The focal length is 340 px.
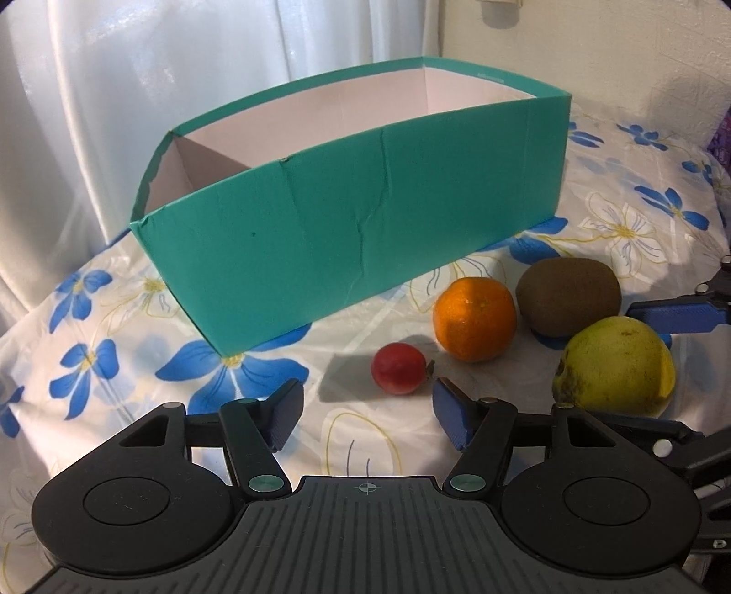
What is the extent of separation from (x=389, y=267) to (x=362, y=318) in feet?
0.118

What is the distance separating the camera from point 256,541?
0.044 m

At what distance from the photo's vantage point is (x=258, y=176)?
13.5 cm

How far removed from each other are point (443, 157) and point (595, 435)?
15.0 centimetres

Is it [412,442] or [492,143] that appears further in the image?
[492,143]

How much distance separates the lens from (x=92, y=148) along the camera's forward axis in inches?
9.53

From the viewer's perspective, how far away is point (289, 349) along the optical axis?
203 millimetres

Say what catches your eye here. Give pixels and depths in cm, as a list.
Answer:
- yellow-green pear (614, 365): 10.6 cm
- teal box (365, 228): 18.0 cm
- kiwi (569, 296): 15.6 cm
- small red fruit (398, 368): 16.3 cm

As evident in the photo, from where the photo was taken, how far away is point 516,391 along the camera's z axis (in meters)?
0.162

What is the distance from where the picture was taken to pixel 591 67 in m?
0.423

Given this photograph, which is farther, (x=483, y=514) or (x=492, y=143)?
(x=492, y=143)

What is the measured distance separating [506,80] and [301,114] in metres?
0.202

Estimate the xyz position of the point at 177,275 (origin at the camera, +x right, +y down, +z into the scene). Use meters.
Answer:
(-0.093, -0.013, 0.150)

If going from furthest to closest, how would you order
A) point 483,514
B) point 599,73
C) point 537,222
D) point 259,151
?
point 599,73
point 259,151
point 537,222
point 483,514

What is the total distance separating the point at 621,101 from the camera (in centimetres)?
42.4

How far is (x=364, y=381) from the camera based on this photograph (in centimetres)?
18.1

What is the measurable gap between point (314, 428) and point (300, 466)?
22mm

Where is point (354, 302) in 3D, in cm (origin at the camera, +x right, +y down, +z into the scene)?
(-0.7, 0.0, 21.7)
